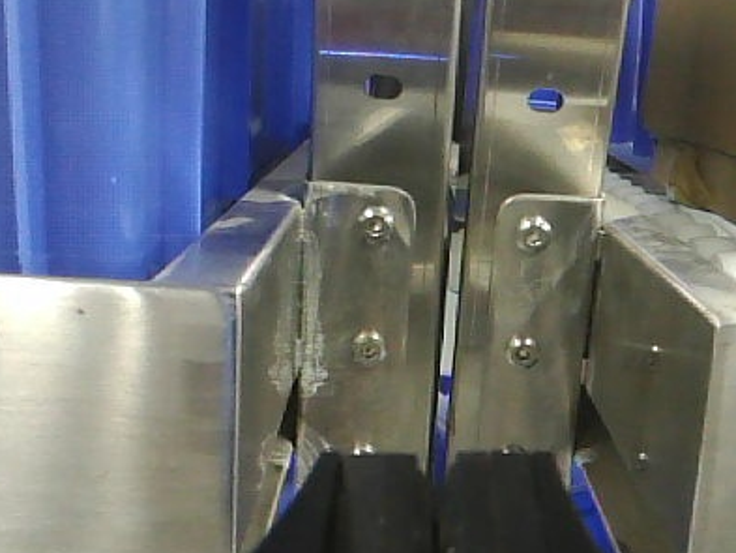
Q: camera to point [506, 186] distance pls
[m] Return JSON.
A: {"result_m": 0.308}
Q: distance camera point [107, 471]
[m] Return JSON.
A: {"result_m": 0.202}
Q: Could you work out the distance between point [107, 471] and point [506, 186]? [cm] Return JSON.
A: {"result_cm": 16.3}
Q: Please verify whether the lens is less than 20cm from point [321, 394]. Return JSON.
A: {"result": false}
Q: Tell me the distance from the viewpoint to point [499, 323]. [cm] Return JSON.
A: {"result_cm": 32.2}
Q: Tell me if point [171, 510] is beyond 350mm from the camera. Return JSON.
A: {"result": false}
